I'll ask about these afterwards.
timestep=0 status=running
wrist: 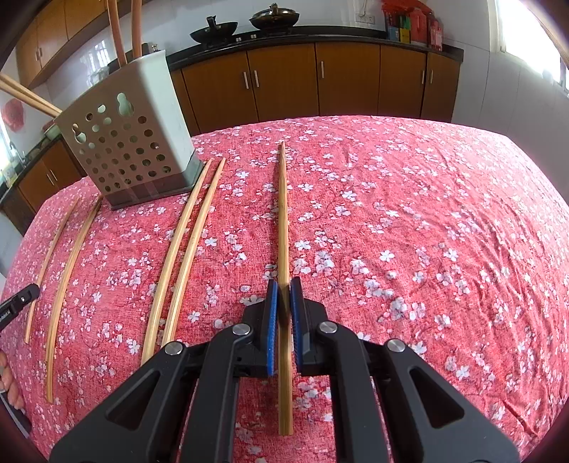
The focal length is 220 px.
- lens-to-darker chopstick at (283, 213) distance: 16.8 centimetres
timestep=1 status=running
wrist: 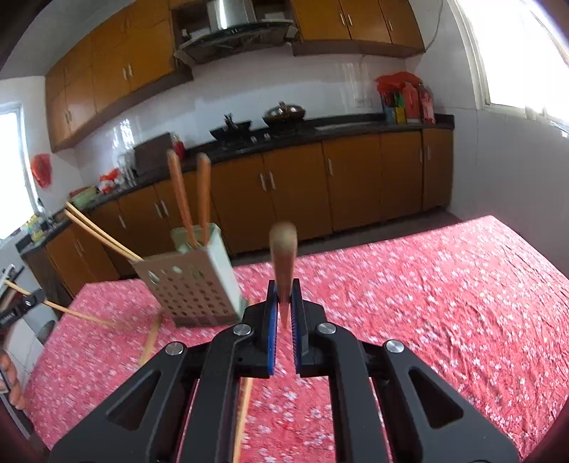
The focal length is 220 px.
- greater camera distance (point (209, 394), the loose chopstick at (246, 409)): the loose chopstick at (246, 409)
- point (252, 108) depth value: 162.0 centimetres
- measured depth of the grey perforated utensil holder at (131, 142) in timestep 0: 15.5 centimetres
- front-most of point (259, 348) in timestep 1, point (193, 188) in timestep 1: point (259, 348) in timestep 1
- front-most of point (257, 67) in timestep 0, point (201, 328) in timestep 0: point (201, 328) in timestep 0
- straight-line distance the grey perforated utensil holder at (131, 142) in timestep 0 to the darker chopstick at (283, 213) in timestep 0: 15.7 centimetres
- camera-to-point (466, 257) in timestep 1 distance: 31.9 centimetres
